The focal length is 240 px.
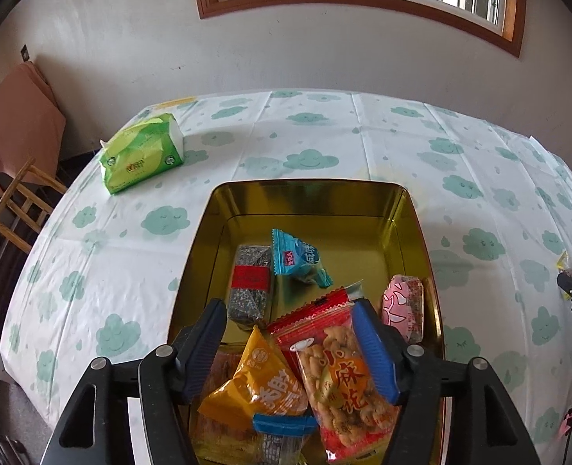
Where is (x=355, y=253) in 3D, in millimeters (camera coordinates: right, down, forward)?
(65, 19, 217)

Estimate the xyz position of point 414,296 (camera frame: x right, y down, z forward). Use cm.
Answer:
(9.1, 4.5, 15.0)

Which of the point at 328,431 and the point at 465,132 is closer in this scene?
the point at 328,431

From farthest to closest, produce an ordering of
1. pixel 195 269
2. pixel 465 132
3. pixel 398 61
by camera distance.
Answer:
pixel 398 61, pixel 465 132, pixel 195 269

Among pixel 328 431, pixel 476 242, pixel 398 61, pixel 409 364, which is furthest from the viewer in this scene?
pixel 398 61

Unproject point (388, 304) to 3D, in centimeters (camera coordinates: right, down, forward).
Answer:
(7.4, 5.1, 15.6)

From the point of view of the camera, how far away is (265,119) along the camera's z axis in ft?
1.242

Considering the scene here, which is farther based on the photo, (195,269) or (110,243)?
(110,243)

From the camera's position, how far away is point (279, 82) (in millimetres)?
1001

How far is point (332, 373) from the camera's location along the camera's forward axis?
0.115m

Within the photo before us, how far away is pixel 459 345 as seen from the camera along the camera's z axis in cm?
15.1

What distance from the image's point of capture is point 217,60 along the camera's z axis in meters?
0.938

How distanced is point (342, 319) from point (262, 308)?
53mm

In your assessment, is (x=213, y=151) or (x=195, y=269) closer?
(x=195, y=269)

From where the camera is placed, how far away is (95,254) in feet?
0.797

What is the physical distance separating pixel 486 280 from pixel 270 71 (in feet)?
3.814

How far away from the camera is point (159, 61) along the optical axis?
936 mm

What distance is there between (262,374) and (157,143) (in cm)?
31.1

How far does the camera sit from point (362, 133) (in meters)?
0.334

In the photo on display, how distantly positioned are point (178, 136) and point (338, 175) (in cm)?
25.6

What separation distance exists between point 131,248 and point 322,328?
9.22 inches

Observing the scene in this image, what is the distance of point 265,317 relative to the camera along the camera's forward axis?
0.509 ft

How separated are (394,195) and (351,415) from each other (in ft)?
0.584
